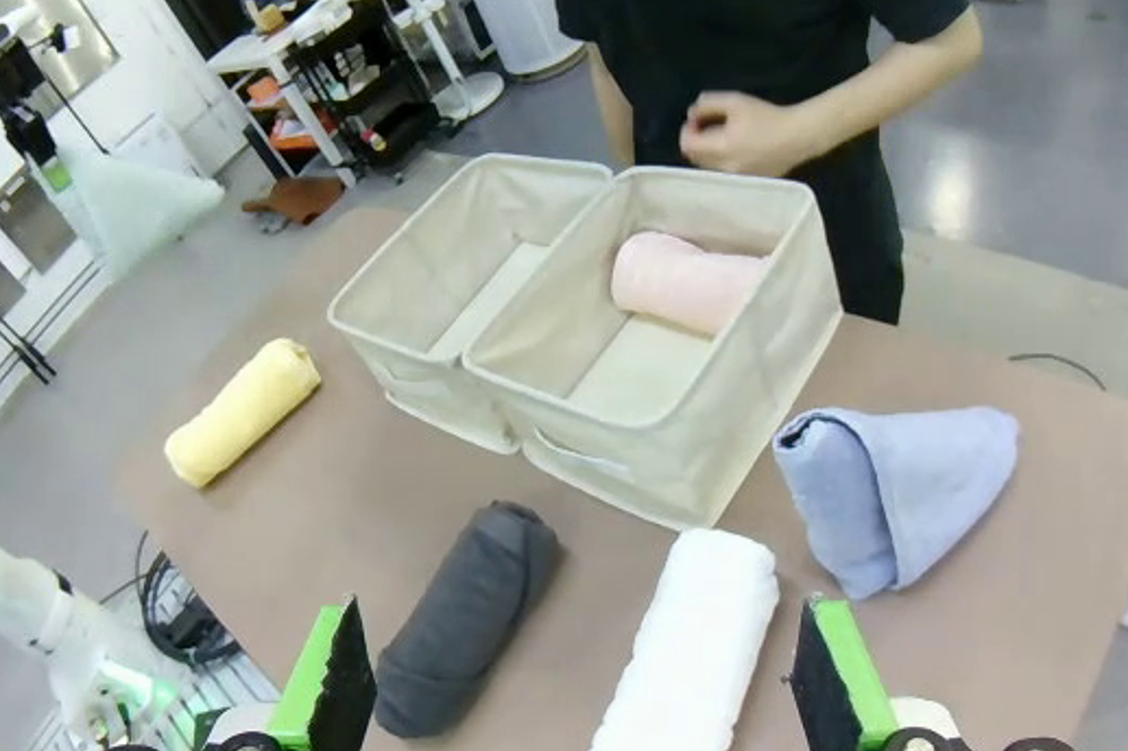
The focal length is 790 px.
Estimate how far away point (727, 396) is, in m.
0.596
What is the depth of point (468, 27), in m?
3.517
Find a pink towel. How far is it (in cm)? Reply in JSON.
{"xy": [688, 287], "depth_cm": 72.4}
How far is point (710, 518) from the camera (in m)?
0.639
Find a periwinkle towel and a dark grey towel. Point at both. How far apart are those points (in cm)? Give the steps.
Periwinkle towel: at (886, 490), depth: about 46.6 cm
Dark grey towel: at (489, 581), depth: about 61.3 cm
Gap across the image: about 27.4 cm
Depth gap = 61.3 - 46.6 = 14.7 cm
Straight-line distance = sqrt(gap across the image^2 + depth gap^2) = sqrt(27.4^2 + 14.7^2) = 31.1 cm
